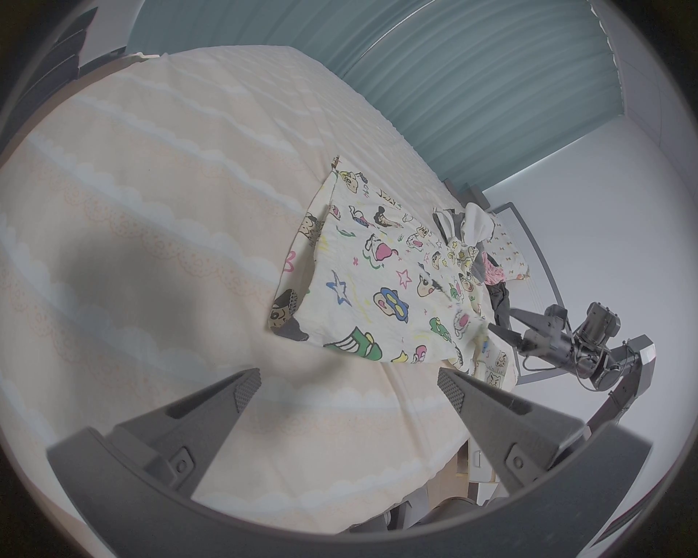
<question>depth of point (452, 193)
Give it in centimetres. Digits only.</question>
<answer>154.7</answer>
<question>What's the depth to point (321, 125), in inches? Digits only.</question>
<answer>11.3</answer>
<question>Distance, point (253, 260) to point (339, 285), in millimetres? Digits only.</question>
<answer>66</answer>
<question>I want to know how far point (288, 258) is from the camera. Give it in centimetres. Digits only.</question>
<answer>14.5</answer>
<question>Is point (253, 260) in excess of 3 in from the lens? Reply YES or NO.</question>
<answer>YES</answer>
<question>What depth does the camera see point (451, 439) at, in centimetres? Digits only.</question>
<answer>20.8</answer>
